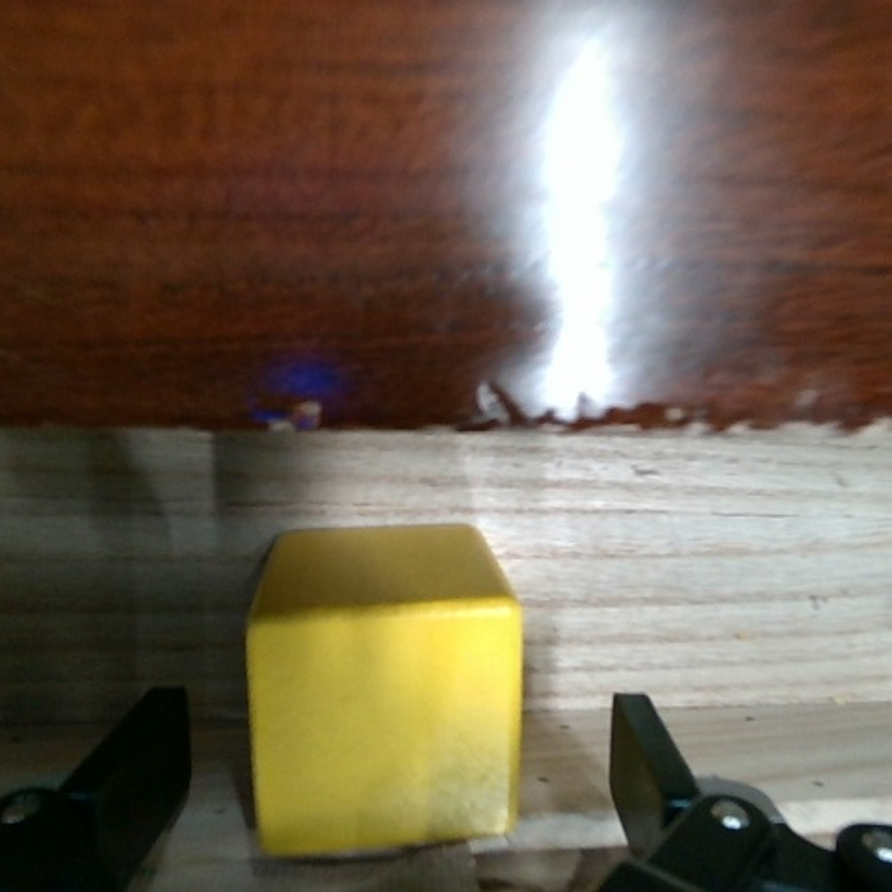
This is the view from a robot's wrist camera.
Query: whats the distance to the yellow block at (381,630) from the gripper fingers
I need it in millimetres.
Result: 46
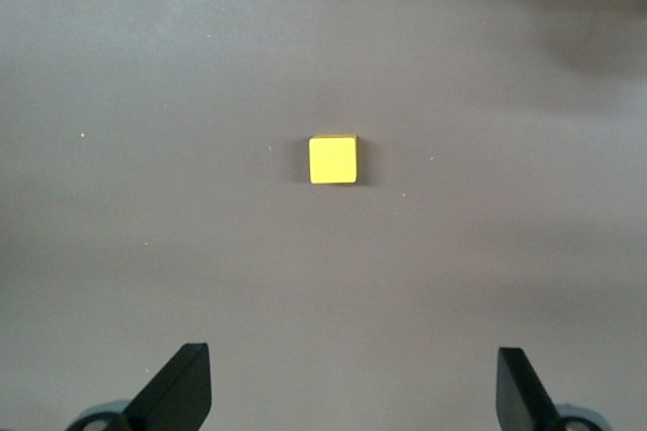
Query: whats the distance to the yellow block from the gripper fingers
I need it in millimetres.
Result: 384
